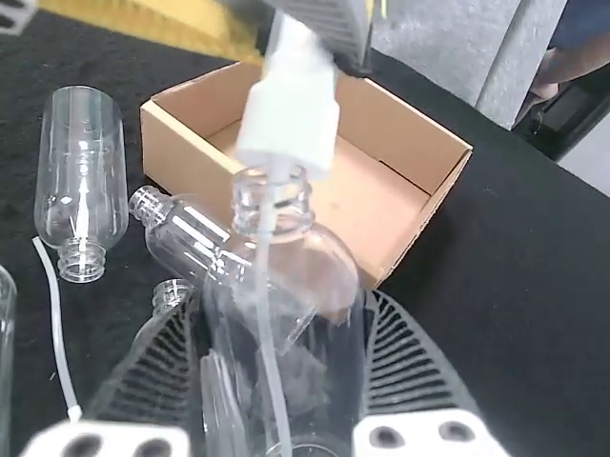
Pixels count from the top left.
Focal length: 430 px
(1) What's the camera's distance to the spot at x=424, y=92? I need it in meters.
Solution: Somewhere near 0.417m.
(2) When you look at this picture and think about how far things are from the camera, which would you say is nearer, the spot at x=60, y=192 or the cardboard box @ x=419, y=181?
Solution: The closer one is the spot at x=60, y=192.
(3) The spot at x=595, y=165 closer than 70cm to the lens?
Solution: No.
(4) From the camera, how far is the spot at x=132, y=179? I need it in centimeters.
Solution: About 26.2cm.
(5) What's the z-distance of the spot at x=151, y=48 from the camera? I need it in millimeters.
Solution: I'd estimate 349mm.
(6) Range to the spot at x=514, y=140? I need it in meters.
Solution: 0.402m or so.
